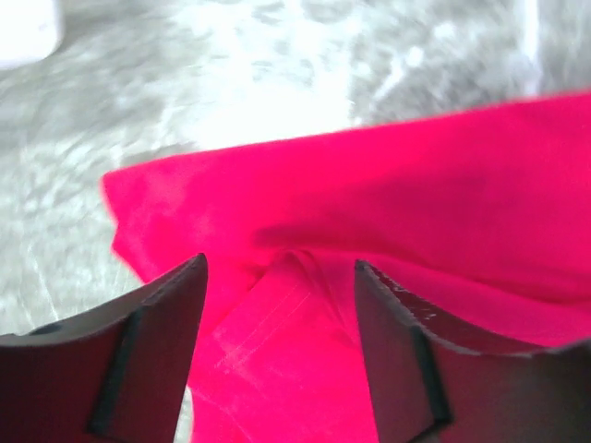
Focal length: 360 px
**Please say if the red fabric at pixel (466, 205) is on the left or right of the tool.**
right

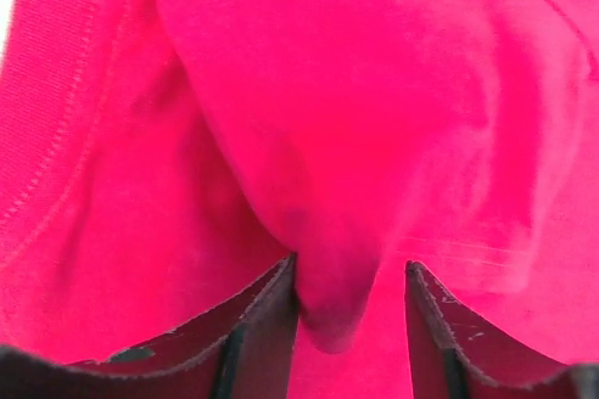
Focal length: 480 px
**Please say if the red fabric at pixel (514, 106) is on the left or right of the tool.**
right

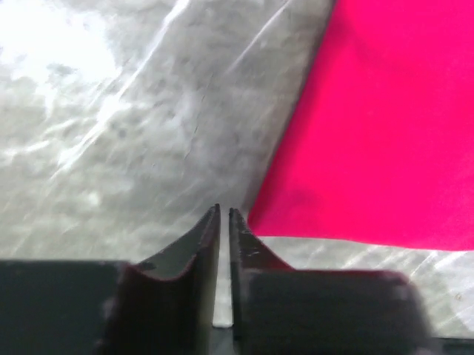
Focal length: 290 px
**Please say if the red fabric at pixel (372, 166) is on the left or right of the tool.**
right

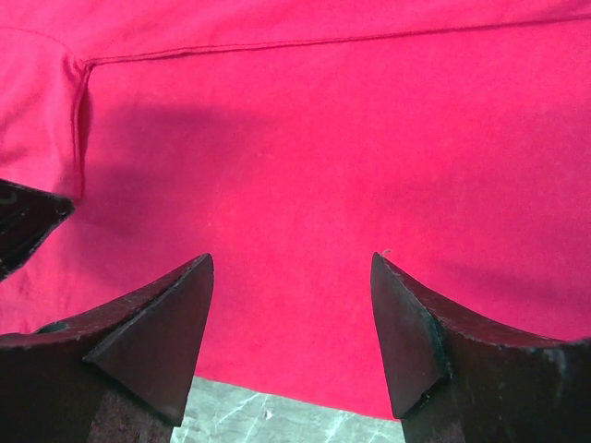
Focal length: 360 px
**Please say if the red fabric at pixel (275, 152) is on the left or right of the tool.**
left

